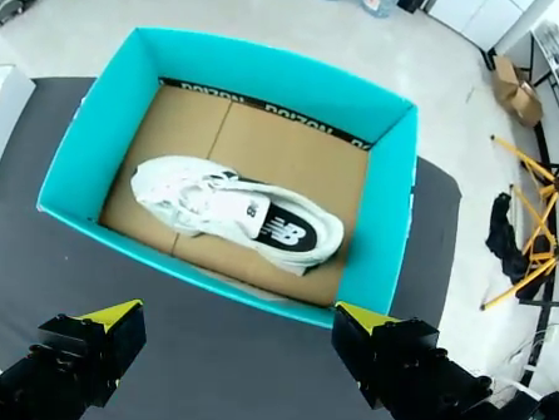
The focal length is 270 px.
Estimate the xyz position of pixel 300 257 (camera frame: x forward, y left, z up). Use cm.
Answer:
(29.8, -2.4, -5.4)

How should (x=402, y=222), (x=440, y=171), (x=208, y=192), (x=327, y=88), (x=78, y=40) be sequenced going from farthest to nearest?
1. (x=78, y=40)
2. (x=440, y=171)
3. (x=327, y=88)
4. (x=208, y=192)
5. (x=402, y=222)

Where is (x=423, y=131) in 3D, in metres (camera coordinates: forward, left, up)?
(1.419, -0.899, 0.478)

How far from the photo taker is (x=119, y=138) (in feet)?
1.14

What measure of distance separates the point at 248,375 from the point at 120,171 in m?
0.39

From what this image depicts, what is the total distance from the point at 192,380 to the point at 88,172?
349 millimetres

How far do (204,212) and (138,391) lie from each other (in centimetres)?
32.9

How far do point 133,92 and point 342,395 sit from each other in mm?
598

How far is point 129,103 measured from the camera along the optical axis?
1.103ft

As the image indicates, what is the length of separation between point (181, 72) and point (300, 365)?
503 mm

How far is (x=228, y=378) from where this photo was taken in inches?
13.55

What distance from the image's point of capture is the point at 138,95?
35.3cm

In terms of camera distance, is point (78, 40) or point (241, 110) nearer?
point (241, 110)

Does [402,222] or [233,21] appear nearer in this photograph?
[402,222]

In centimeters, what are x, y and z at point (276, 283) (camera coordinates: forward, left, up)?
(37.5, 0.3, -10.7)

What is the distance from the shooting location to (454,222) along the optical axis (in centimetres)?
45.3

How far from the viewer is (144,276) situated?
356 millimetres

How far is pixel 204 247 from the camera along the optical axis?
372mm

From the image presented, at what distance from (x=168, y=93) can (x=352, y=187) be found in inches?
13.96

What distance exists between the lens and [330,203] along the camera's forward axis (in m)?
0.41

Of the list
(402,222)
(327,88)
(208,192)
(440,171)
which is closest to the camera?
(402,222)

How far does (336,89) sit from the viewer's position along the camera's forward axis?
32.4cm

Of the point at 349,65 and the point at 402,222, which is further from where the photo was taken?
the point at 349,65
